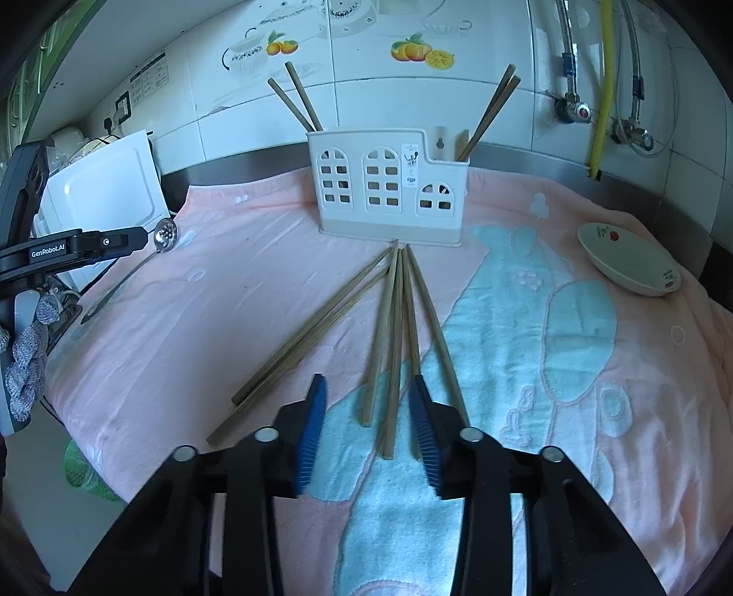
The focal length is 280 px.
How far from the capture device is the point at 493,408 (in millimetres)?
167

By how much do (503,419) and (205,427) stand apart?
0.21 metres

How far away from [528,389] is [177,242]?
21.44 inches

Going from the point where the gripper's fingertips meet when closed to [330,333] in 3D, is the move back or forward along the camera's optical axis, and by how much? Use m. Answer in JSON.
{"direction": "forward", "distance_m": 0.103}

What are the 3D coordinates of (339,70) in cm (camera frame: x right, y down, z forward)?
(-4.4, -39.9, 33.8)

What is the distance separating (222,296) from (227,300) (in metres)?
0.01

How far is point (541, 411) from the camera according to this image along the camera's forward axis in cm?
15.9

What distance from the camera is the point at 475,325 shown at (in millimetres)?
227

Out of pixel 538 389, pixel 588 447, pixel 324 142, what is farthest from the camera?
pixel 324 142

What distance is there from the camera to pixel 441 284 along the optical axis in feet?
0.90

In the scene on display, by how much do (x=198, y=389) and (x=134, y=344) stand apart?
0.426 feet

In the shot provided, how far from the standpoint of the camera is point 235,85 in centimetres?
37.1

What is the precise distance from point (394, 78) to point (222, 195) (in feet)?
1.33

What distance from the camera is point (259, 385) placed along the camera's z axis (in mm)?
194

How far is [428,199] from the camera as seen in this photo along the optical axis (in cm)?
30.0

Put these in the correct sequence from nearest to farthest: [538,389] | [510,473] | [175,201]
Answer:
[510,473] → [538,389] → [175,201]

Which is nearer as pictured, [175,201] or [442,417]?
[442,417]

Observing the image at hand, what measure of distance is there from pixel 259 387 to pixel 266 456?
13.4 centimetres

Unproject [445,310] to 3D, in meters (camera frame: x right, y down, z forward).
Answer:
(0.071, -0.002, 0.244)

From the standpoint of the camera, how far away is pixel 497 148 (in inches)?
13.84

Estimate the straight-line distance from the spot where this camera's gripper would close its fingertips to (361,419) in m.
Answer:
0.05

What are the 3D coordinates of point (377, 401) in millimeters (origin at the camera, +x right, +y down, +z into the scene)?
(8, 60, 181)

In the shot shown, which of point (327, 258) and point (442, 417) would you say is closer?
point (442, 417)

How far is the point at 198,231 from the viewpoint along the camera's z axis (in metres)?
0.43

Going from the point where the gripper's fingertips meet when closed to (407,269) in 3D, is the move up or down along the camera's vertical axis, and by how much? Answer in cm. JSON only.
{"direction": "up", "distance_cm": 8.1}

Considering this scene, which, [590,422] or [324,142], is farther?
[324,142]

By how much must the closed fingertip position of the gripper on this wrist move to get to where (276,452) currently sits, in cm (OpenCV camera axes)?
(-2.7, 0.4, -5.8)
